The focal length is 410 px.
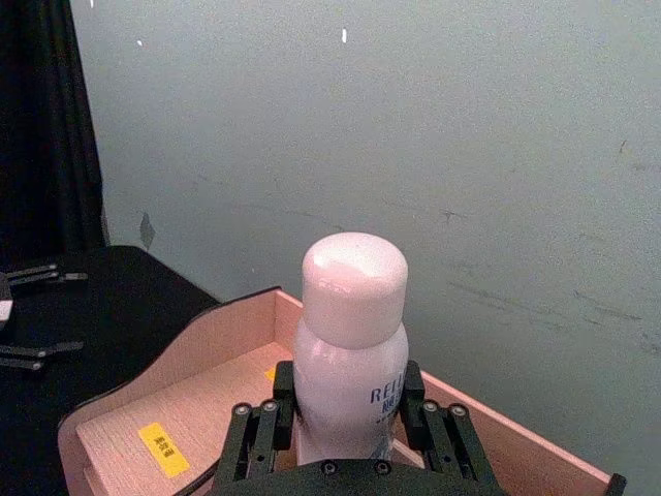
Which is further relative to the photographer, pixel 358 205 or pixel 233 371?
pixel 358 205

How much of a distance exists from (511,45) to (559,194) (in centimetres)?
10.8

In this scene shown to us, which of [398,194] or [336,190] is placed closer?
[398,194]

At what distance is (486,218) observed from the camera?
31.8 centimetres

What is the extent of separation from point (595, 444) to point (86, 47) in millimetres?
996

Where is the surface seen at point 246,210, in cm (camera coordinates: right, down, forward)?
(-10.8, -5.0, 54.1)

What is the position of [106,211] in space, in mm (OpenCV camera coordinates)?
(-503, -84, 921)

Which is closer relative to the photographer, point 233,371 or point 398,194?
point 233,371

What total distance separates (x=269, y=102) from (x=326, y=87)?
0.304 ft

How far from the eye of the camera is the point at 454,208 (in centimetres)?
33.5

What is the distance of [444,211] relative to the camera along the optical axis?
343 mm

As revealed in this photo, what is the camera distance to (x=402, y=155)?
1.176ft

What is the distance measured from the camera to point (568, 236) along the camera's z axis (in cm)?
28.1

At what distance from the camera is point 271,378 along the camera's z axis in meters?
0.34

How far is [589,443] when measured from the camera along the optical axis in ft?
0.99

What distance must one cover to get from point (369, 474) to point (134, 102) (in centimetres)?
75.9

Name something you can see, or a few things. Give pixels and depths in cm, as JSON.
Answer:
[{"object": "cleanser", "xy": [350, 342], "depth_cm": 12.3}]

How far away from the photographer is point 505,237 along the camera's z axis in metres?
0.31
